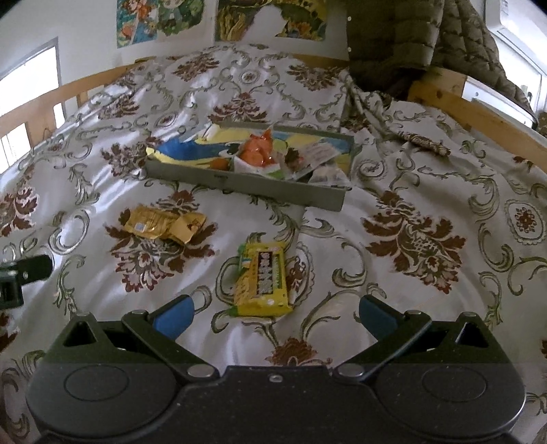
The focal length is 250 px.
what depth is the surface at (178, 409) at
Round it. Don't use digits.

four centimetres

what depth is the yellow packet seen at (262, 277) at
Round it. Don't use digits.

twenty-seven centimetres

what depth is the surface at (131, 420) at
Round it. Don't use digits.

three centimetres

